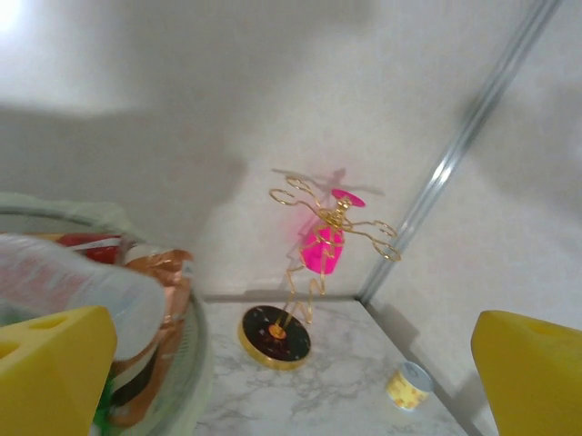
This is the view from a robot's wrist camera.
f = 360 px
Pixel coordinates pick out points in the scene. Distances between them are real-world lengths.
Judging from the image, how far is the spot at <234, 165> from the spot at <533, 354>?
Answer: A straight line from the spot at <234, 165> to the spot at <533, 354> would be 58.3 cm long.
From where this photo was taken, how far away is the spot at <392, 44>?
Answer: The distance from the camera to the spot at <392, 44> is 62.9 cm.
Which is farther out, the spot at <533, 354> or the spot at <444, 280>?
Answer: Between the spot at <533, 354> and the spot at <444, 280>, the greater distance from the camera belongs to the spot at <444, 280>.
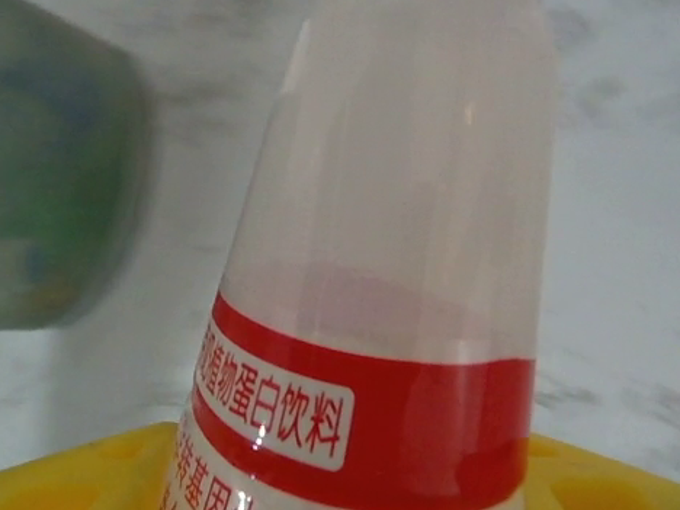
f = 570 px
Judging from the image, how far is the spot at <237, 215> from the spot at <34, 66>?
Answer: A straight line from the spot at <237, 215> to the spot at <34, 66> would be 13.3 cm long.
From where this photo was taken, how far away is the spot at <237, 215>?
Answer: The distance from the camera to the spot at <237, 215> is 30.7 cm.
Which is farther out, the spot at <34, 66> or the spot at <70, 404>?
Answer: Between the spot at <34, 66> and the spot at <70, 404>, the greater distance from the camera belongs to the spot at <70, 404>.
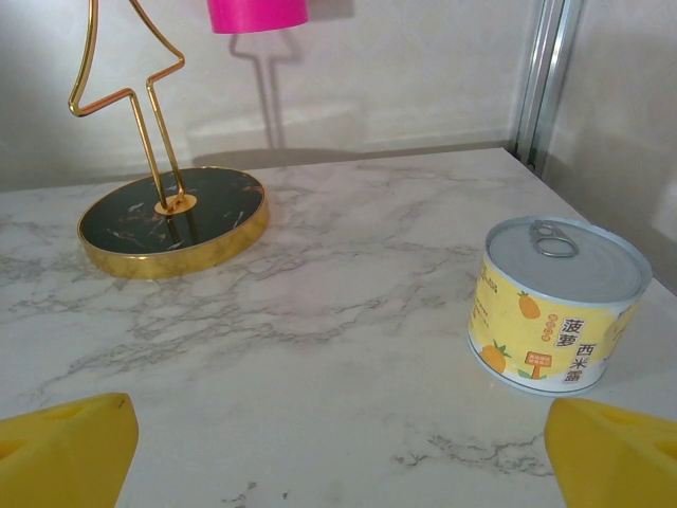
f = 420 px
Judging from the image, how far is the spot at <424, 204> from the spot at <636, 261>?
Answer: A straight line from the spot at <424, 204> to the spot at <636, 261> would be 19.6 cm long.
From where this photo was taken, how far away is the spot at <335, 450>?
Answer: The distance from the camera to the spot at <335, 450> is 19.2 cm.
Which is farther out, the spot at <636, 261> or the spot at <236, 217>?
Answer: Between the spot at <636, 261> and the spot at <236, 217>, the greater distance from the camera belongs to the spot at <236, 217>.
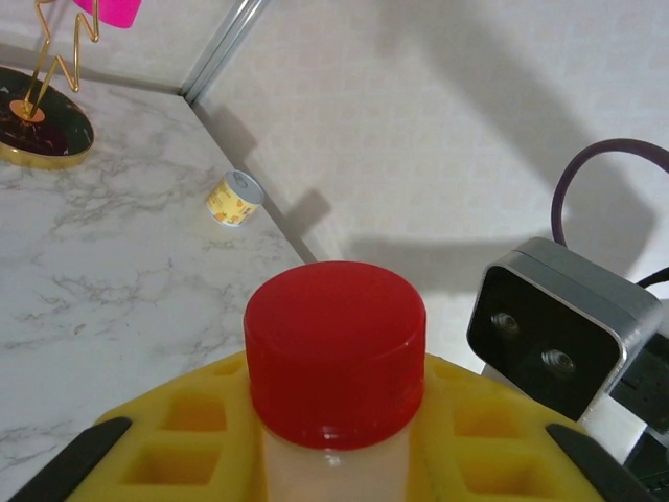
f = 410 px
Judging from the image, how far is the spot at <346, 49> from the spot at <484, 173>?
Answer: A straight line from the spot at <346, 49> to the spot at <484, 173> would be 32.3 cm long.
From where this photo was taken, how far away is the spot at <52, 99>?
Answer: The distance from the camera to the spot at <52, 99> is 54.3 cm.
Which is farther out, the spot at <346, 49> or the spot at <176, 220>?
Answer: Between the spot at <346, 49> and the spot at <176, 220>, the greater distance from the camera belongs to the spot at <346, 49>.
